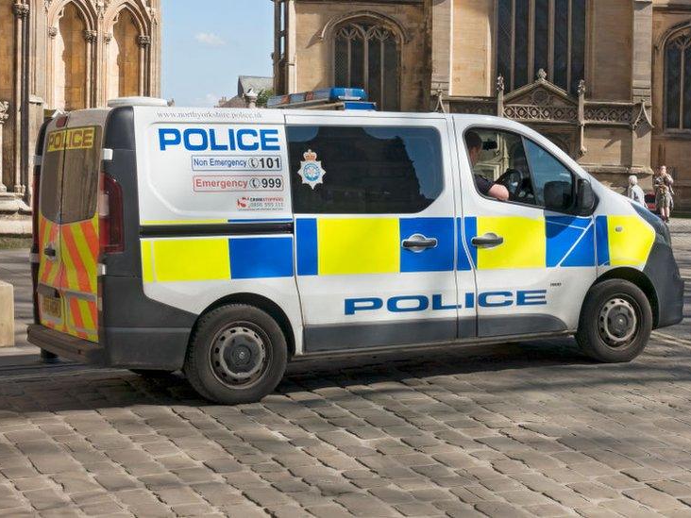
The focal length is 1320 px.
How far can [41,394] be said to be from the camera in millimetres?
8491

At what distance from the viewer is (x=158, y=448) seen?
271 inches

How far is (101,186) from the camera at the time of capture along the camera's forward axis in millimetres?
7841

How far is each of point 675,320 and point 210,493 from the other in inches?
201

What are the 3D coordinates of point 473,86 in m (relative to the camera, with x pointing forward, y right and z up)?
(48.68, 4.74, 6.40)

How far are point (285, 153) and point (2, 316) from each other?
11.8 ft

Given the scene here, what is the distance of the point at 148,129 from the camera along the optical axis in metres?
7.88

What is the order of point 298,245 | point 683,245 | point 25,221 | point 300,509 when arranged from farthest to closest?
point 683,245, point 25,221, point 298,245, point 300,509

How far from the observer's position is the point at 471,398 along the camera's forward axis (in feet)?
27.2

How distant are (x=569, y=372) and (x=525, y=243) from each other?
38.7 inches

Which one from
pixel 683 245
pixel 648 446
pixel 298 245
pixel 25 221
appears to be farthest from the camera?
pixel 683 245

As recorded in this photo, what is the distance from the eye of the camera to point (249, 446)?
696 cm

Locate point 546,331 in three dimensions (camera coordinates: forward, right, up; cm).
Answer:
(929, 142, -51)

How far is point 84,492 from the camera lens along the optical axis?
19.5ft

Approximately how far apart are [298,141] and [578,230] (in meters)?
2.29

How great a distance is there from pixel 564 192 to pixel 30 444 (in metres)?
4.26

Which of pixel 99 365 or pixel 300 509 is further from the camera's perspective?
pixel 99 365

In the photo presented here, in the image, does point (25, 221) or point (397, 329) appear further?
point (25, 221)

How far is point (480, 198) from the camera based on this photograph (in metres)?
8.97

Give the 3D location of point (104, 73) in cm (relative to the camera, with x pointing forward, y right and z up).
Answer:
(2472, -450, 347)

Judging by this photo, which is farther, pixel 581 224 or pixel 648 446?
pixel 581 224

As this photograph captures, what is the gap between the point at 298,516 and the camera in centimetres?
555

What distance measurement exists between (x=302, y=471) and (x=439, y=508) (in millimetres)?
935
